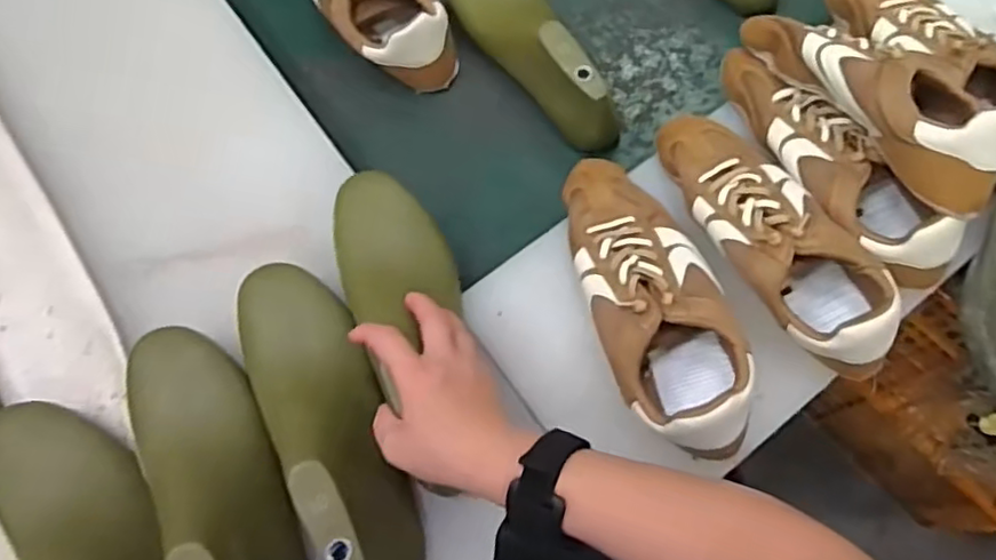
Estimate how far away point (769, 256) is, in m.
0.532
